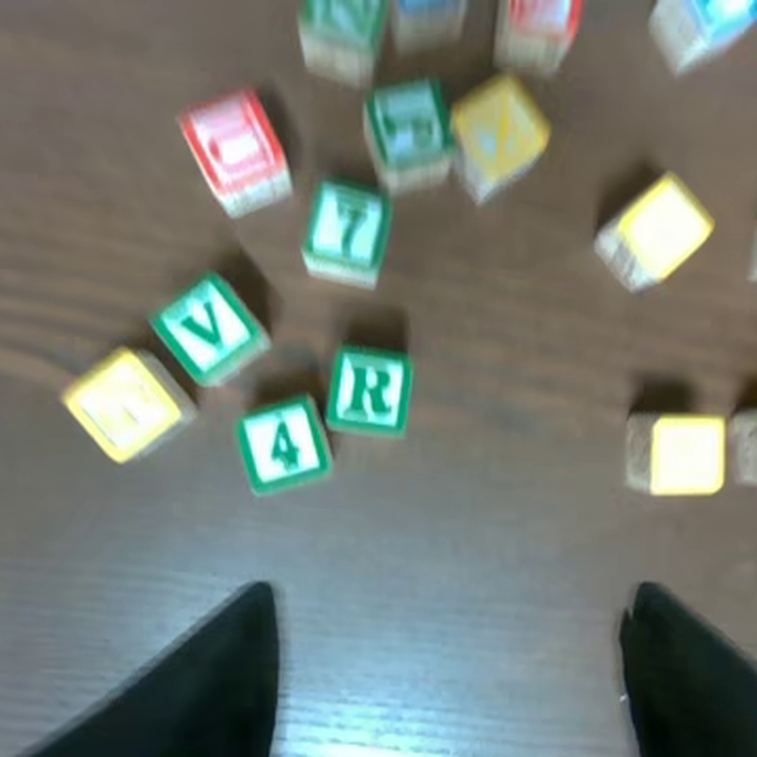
how wide would u say the cube at column 127, row 400 is
(in m) Tell me briefly.
Answer:
Close to 0.034 m.
how wide would u say the yellow block at column 499, row 125 is
(in m) Tell me briefly.
Answer:
Close to 0.034 m.
What's the 3D distance the cube at column 127, row 400 to the yellow block at column 499, row 125 (m)? Tell me briefly.
Answer:
Around 0.177 m, point to point.
So how far away from us is the yellow block at column 499, row 125 in this picture (m)? Tell me briefly.
Answer:
I'd say 0.271 m.
At what distance from the camera does the cube at column 127, row 400 appear (m)? Tell me briefly.
Answer:
Looks like 0.250 m.
